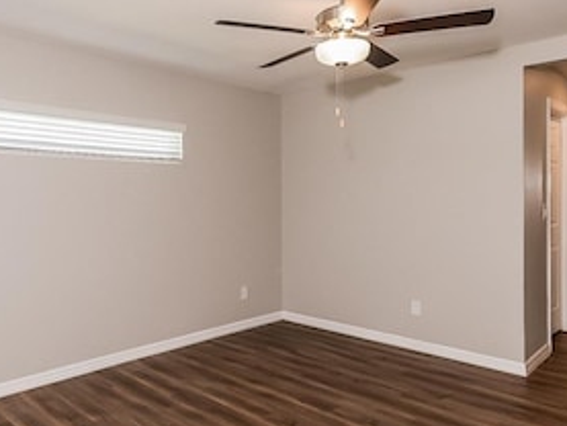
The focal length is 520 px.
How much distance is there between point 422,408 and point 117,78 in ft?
10.5

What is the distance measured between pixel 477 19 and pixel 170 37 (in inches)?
77.0

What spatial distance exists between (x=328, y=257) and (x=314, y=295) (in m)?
0.45

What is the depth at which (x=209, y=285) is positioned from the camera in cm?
491

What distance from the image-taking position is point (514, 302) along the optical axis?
4300 mm

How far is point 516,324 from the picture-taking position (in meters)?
4.30

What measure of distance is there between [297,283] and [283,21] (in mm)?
3044

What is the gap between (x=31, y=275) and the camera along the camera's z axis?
3482mm

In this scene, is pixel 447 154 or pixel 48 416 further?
pixel 447 154

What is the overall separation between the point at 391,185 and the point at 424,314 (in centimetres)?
114

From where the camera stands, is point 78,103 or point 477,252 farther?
point 477,252

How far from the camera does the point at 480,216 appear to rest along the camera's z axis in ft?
14.5

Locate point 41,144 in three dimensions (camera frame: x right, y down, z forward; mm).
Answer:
(-1769, -502, 3491)

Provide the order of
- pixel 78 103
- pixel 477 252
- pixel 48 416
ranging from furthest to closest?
1. pixel 477 252
2. pixel 78 103
3. pixel 48 416

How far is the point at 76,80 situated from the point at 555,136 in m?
4.52

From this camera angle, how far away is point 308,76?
4.94 m

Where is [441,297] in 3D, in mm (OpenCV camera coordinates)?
(1253, 678, 4656)

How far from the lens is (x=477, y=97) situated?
4.35 metres

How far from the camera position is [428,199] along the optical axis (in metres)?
4.67

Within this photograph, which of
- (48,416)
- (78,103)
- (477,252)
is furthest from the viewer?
(477,252)

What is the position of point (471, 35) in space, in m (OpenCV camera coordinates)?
(1.29, -1.28, 3.82)

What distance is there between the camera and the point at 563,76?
5070 millimetres
